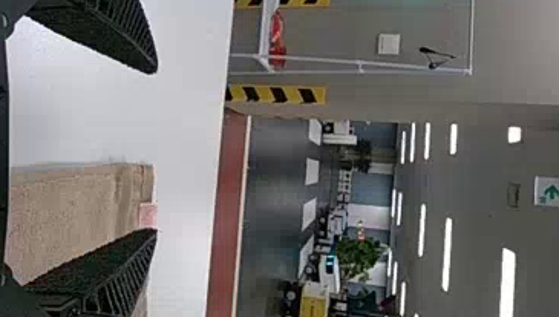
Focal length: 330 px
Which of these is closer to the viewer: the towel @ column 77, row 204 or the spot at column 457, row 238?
The towel @ column 77, row 204

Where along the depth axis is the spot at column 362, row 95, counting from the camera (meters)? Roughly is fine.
Roughly 2.00 m

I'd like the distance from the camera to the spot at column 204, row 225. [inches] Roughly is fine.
Roughly 21 in

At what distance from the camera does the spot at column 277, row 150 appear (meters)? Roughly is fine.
Roughly 4.32 m

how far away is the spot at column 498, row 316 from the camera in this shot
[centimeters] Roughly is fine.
Roughly 372 cm

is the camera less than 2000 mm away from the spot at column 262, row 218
No

